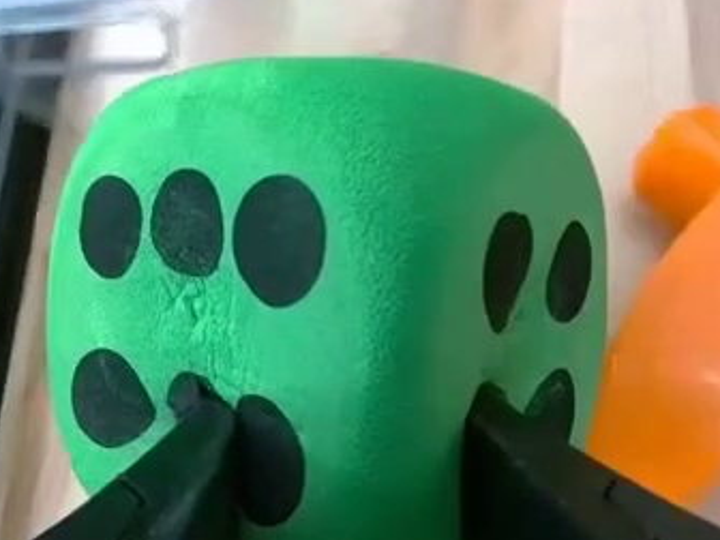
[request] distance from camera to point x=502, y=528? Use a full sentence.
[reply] Point x=502, y=528 has a depth from the camera of 3.1 in.
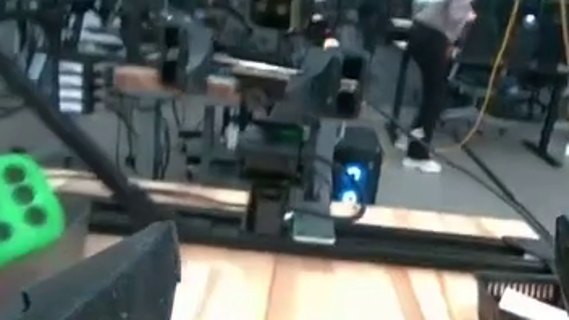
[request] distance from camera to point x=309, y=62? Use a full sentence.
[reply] Point x=309, y=62 has a depth from the camera of 17.0 in.
